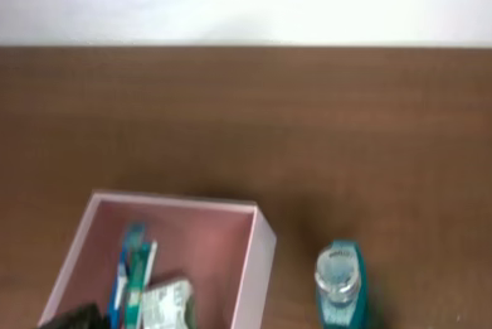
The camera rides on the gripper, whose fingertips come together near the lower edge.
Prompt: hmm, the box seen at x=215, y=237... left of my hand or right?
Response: Left.

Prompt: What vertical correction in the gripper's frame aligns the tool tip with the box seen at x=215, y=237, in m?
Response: Down by 0.206 m.

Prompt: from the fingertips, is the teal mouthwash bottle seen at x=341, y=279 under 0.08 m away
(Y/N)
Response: N.

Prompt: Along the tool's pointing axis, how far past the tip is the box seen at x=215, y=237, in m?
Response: Around 0.352 m.

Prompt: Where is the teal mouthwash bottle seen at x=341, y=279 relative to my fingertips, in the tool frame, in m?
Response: Right by 0.028 m, down by 0.110 m, forward by 0.154 m.

